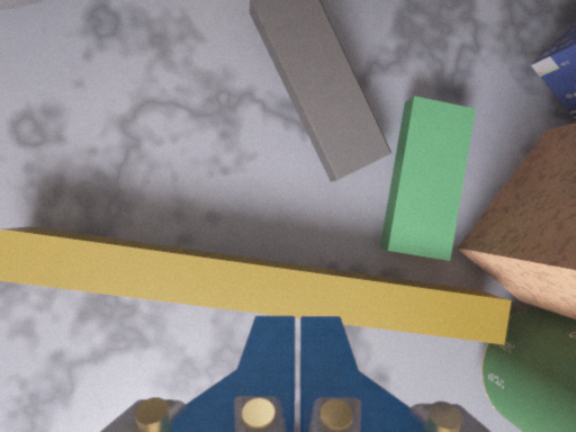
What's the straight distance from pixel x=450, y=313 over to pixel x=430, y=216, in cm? 3.9 centimetres
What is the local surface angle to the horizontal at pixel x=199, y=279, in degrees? 0°
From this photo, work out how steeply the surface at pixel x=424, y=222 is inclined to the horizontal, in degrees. 0°
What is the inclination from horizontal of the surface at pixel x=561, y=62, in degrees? 90°
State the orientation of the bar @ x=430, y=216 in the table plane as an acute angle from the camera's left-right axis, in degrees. 80°
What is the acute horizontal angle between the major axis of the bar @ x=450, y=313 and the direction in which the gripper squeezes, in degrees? 9°
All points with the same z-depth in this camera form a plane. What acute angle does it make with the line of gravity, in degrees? 83°
